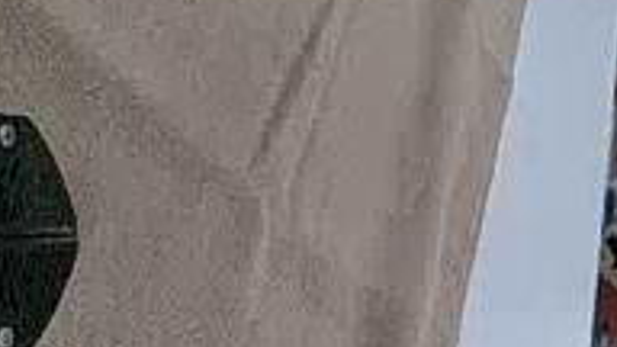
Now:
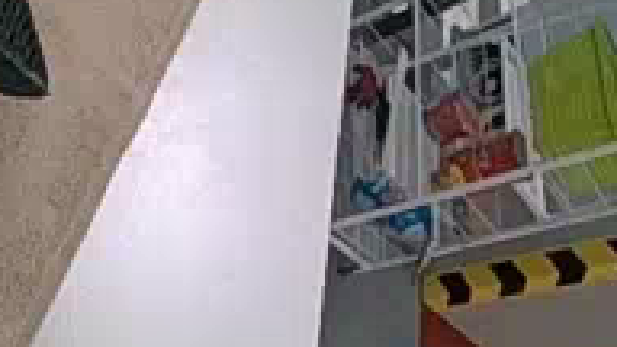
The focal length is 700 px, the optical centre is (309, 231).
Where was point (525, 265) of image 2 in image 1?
out of view
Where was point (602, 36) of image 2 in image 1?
out of view
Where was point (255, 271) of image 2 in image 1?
out of view
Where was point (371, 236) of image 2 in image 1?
hidden
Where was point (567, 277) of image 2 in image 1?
out of view
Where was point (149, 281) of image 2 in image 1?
out of view
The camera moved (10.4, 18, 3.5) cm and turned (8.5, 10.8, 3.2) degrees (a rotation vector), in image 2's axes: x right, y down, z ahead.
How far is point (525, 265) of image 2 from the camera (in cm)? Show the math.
Same point in image 1: out of view, so can't triangulate
Depth by eye: about 222.7 cm
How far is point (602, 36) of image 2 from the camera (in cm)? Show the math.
Same point in image 1: out of view, so can't triangulate
Depth by eye: about 162.8 cm
